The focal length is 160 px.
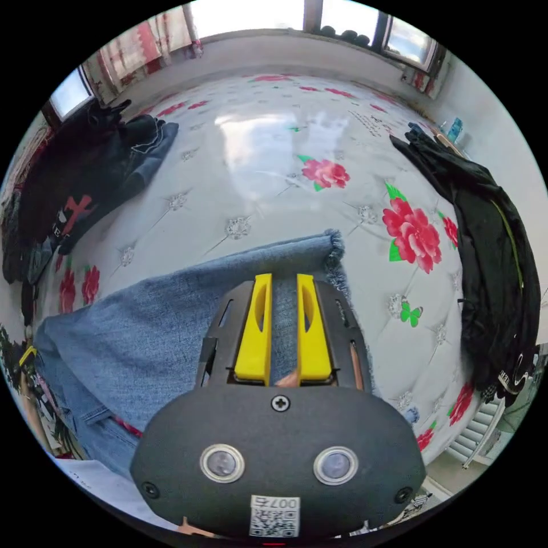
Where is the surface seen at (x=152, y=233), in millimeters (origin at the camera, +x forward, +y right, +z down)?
(272, -247, -97)

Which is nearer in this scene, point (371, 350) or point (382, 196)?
point (371, 350)

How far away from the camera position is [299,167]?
0.301m

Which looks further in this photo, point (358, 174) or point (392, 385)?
point (358, 174)

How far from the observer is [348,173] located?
0.985 ft

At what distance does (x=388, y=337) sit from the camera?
0.221 meters

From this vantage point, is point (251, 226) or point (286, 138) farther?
point (286, 138)

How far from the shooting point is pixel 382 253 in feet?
0.834

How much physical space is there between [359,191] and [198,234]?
1.126ft

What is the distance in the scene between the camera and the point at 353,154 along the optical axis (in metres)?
0.321

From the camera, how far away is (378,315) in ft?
0.753

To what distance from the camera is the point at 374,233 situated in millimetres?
264

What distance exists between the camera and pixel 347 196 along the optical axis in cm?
28.3

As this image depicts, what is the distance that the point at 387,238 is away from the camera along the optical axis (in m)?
0.262

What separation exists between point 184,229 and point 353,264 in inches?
12.28

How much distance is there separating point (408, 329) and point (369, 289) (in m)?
0.115

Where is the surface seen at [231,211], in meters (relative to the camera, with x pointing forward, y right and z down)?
(0.275, -0.073, -0.126)

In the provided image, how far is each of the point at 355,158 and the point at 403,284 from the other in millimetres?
338

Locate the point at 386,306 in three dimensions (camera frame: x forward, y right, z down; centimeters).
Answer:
(23.3, 19.7, 4.4)

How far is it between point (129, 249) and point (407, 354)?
60.0cm

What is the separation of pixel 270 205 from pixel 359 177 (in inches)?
9.29
